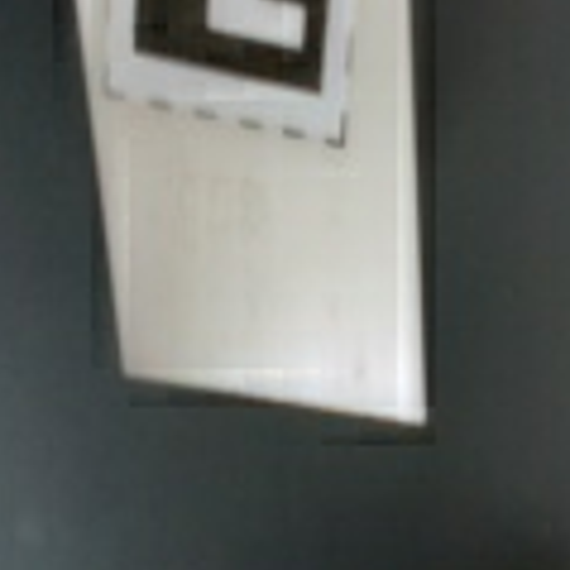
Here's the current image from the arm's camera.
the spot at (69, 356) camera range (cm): 12
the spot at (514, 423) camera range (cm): 13
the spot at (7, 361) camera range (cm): 12
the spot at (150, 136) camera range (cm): 8
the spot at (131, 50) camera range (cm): 8
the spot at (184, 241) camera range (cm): 8
